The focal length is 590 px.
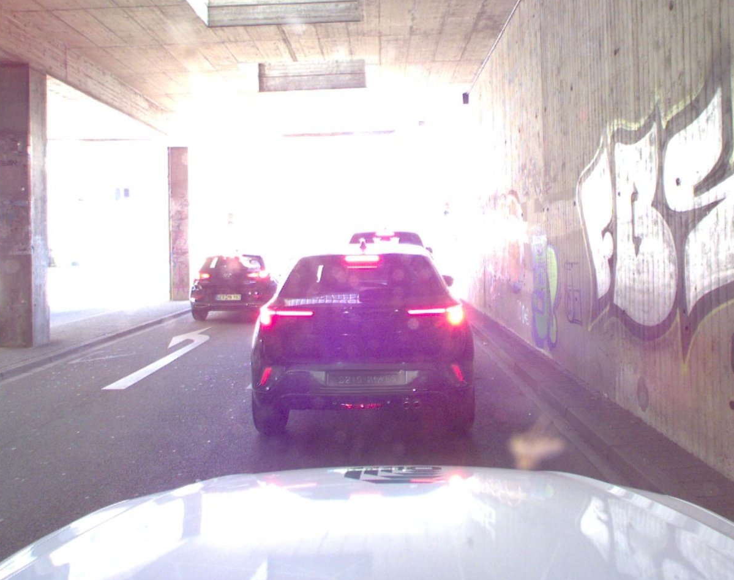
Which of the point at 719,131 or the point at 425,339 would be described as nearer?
the point at 719,131

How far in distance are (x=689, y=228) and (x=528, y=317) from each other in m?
4.59

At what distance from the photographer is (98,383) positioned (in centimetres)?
682

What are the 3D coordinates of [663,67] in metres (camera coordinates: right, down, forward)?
(2.15, -1.59, 4.08)

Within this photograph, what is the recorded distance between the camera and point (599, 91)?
210 inches

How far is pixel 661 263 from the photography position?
169 inches

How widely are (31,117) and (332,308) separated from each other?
6.75m

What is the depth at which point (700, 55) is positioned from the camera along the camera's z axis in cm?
359

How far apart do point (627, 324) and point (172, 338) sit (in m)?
7.33

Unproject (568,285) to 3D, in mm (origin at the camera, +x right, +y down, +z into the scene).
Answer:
(2251, -67, 6510)

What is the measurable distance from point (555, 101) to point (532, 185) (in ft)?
4.66

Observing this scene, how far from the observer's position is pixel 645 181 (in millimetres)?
4444

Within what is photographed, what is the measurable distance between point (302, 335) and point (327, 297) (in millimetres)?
350

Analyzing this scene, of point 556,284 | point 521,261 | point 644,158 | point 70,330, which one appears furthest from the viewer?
point 70,330

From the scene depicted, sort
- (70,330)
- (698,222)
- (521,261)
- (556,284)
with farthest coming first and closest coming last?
(70,330) > (521,261) > (556,284) > (698,222)

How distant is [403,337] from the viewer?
14.6 feet

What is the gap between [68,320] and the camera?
12749 mm

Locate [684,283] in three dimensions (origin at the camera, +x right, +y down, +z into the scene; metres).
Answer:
(2.17, -0.06, 3.98)

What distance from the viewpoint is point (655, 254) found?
4343mm

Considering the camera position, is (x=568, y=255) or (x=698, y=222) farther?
(x=568, y=255)

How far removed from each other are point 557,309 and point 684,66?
356 cm

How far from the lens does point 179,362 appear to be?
7.92 meters
